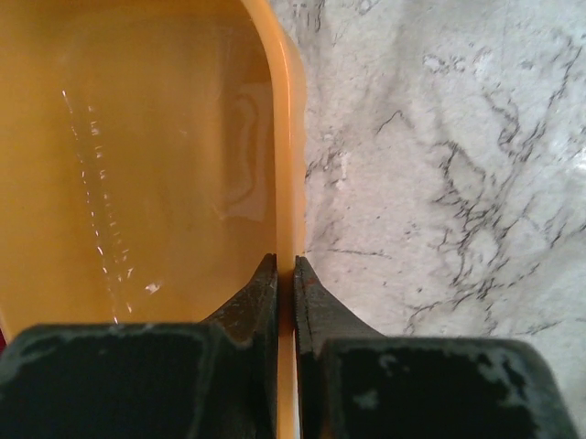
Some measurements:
Prompt: What is the range offset of the point at <145, 236> behind the point at <578, 266> in cm? Digits only.
Response: 5.1

Prompt: Checking: how far is the point at <109, 235> from my camera right now in cm? Digits only.
Response: 22.5

Prompt: In this image, is the point at <38, 187> over 30 centimeters away from the camera? Answer yes or no.
Response: no

Prompt: Estimate the camera's range to the point at <526, 274>. [cm] Digits only.
Response: 17.8

Prompt: Distance from camera to the point at <327, 227>: does it exceed 30 centimeters? Answer yes or no.
Response: no

